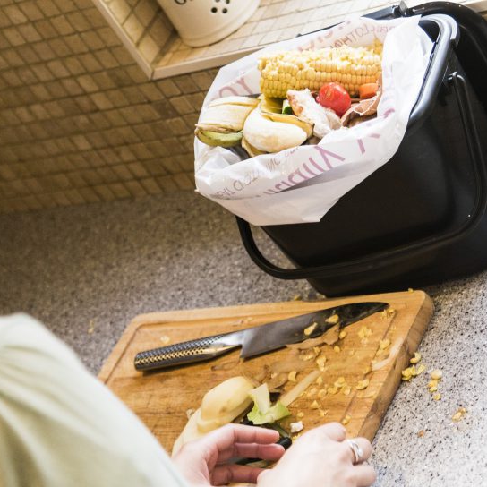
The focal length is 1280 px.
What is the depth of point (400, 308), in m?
1.376
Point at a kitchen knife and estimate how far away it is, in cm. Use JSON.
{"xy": [256, 337], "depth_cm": 144.0}
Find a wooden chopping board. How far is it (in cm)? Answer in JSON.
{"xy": [332, 395], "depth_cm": 133.0}
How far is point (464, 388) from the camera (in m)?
1.286
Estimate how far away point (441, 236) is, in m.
1.361
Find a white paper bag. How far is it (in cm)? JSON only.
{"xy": [336, 151], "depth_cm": 127.6}
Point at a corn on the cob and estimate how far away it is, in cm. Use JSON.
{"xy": [320, 69], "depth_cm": 136.3}
